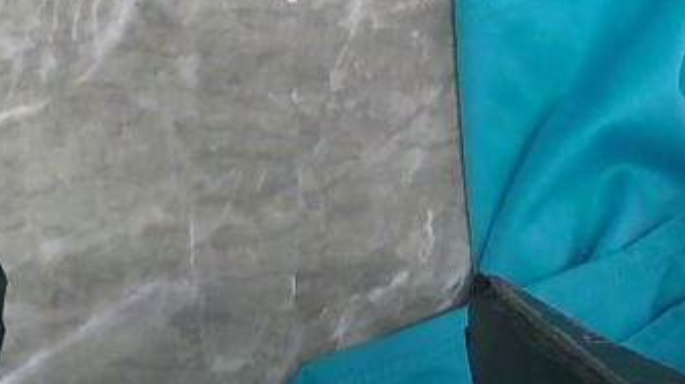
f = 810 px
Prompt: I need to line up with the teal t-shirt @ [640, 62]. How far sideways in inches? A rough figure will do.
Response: right: 5

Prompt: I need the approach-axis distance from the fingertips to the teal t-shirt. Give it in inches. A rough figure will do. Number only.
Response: 6

